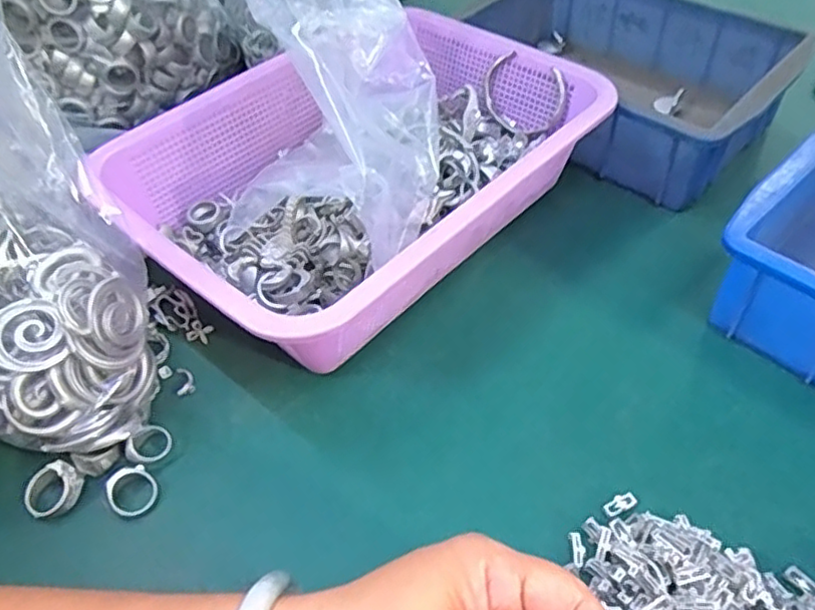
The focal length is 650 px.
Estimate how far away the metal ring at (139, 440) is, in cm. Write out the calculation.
Edge pixels: (124, 444), (172, 444)
Physical size ≈ 2.5 cm
Apparent size = 172 − 124 = 48 px
Depth = focal length × physical size ÷ apparent size = 650 × 2.5 ÷ 48 = 33.9 cm
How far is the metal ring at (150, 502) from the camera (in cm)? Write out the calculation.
Edge pixels: (132, 466), (132, 518)
Physical size ≈ 2.7 cm
Apparent size = 518 − 466 = 52 px
Depth = focal length × physical size ÷ apparent size = 650 × 2.7 ÷ 52 = 33.8 cm
